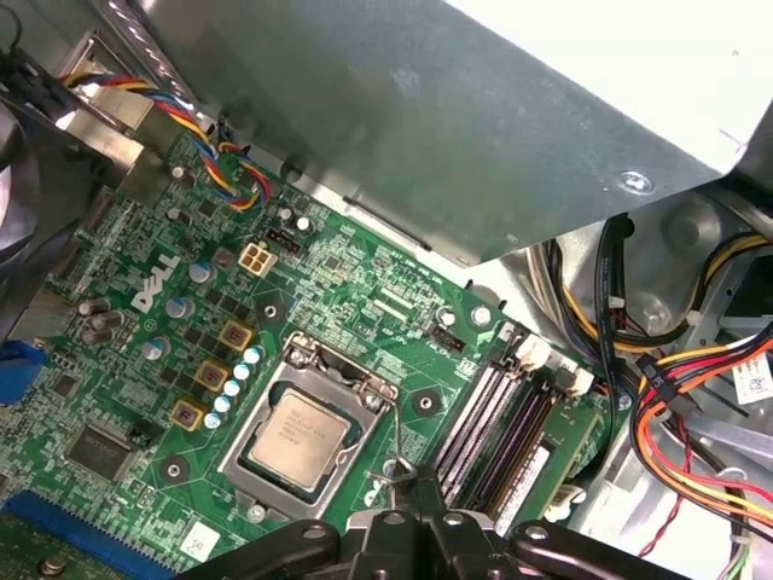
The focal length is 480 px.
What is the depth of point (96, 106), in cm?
17.0
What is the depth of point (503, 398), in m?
0.199
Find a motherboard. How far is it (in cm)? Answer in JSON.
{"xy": [250, 365], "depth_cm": 19.3}
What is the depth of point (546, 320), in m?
0.217
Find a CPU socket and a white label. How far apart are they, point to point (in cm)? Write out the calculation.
CPU socket: pixel (320, 407), depth ≈ 19.3 cm
White label: pixel (199, 543), depth ≈ 19.3 cm
Difference across the image ≈ 7.5 cm
Depth difference = 19.3 - 19.3 = 0.0 cm
Distance = √(difference across the image² + depth difference²) = √(7.5² + 0.0²) = 7.5 cm
